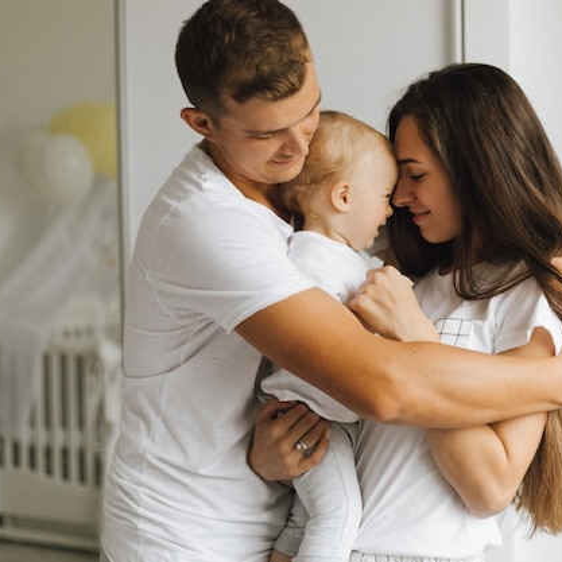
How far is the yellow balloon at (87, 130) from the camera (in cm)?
276.0
